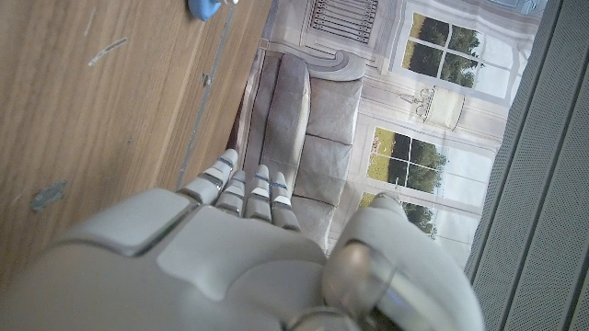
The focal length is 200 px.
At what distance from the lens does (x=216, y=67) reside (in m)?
0.357

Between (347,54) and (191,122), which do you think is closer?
(191,122)

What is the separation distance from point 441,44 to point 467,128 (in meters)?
0.259

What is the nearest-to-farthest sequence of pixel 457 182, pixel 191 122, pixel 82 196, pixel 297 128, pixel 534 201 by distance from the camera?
1. pixel 82 196
2. pixel 191 122
3. pixel 297 128
4. pixel 457 182
5. pixel 534 201

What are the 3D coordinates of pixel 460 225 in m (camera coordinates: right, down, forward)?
(0.527, 0.159, 0.662)

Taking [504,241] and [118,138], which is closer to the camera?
[118,138]

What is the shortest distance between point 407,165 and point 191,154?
0.593m

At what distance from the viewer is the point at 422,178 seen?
63.8 cm

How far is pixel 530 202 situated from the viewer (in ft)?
3.759

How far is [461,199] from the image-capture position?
0.657 meters

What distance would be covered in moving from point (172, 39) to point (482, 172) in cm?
86.7

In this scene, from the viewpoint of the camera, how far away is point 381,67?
0.630 meters

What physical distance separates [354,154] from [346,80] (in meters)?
0.211

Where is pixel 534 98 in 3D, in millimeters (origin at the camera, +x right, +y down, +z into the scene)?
(1382, -400, 1196)

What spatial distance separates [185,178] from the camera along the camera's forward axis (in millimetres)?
375

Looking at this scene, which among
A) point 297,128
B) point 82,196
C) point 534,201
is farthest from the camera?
point 534,201

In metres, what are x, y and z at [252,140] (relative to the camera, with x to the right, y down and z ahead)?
(-0.135, -0.090, 0.609)

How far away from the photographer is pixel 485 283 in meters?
1.168

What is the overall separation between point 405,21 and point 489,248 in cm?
131.2

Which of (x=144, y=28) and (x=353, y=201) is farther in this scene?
(x=353, y=201)

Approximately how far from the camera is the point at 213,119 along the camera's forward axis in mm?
417

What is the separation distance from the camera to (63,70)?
0.131m

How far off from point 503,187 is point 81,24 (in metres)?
1.765
